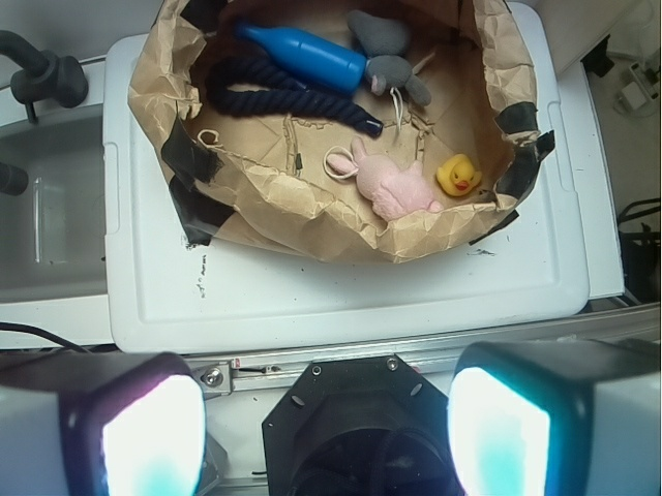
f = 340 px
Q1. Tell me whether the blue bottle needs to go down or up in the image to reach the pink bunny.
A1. down

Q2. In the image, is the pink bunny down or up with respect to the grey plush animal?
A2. down

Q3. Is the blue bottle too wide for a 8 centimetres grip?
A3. no

